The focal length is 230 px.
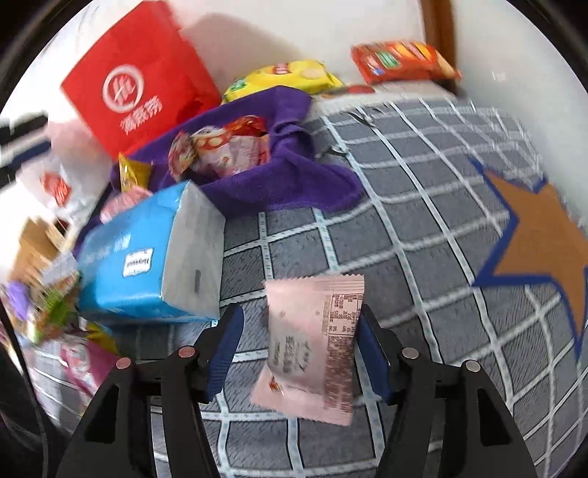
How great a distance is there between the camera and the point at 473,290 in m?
0.10

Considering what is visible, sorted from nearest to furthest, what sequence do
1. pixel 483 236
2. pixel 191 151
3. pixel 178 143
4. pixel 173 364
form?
pixel 173 364 → pixel 483 236 → pixel 191 151 → pixel 178 143

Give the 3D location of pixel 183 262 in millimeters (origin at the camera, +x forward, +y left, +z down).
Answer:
(117, 65, 7)

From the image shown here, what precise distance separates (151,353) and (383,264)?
0.18 meters

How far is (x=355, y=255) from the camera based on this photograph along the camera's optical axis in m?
0.14

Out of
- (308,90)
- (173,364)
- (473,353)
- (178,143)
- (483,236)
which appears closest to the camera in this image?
(173,364)

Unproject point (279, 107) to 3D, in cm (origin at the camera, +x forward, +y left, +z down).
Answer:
(22.4, 2.2, -16.4)

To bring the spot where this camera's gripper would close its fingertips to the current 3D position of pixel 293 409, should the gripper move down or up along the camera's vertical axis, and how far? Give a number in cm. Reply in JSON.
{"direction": "down", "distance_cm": 4.9}

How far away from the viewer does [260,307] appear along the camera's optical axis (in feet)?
0.45

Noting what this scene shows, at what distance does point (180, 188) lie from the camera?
0.13 meters

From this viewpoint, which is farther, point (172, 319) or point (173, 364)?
point (172, 319)

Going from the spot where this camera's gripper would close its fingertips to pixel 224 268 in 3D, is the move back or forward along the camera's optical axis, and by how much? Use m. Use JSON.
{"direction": "forward", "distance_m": 0.032}

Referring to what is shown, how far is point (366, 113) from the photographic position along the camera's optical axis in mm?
210

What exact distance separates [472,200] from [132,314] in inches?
9.95

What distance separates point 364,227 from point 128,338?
0.22 meters

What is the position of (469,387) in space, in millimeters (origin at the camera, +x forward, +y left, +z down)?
(48, -56, 45)

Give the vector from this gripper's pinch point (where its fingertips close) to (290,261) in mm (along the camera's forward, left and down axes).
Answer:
(19, 6, -29)

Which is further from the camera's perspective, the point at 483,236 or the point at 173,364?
the point at 483,236

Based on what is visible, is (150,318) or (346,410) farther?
(150,318)

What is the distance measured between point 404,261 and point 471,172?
0.11 metres

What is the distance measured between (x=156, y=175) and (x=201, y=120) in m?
0.11

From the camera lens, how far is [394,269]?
12.6cm

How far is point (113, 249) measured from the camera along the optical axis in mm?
119

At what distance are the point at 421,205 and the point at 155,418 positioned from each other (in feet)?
0.82

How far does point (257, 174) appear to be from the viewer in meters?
0.15

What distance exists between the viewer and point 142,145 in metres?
0.30

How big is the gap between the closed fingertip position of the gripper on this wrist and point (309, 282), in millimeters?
22
